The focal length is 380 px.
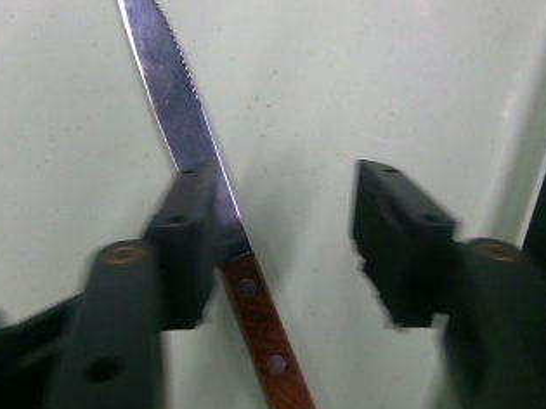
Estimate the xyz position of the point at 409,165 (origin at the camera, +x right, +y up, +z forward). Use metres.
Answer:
(0.052, 0.015, 0.144)

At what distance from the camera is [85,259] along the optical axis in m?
0.12

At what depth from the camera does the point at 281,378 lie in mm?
116

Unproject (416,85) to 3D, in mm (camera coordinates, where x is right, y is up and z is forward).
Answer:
(54, 45, 145)

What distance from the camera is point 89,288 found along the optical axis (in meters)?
0.06

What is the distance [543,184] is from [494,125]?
3.2 cm

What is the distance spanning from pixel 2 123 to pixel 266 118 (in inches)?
3.32

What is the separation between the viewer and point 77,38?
0.391 feet

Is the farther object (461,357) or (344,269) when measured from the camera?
(344,269)

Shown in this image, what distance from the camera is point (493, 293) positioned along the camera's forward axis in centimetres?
6.5

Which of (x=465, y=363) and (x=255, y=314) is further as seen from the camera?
(x=255, y=314)

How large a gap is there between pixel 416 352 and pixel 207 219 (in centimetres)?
10.9

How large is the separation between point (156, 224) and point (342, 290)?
3.35 inches

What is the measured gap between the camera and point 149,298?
2.38 inches

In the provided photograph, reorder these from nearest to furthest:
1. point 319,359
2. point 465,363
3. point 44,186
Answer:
point 465,363
point 44,186
point 319,359

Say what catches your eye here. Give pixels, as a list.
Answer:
- knife [217,214]

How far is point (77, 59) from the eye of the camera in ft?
0.39

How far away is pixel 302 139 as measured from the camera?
0.14 m
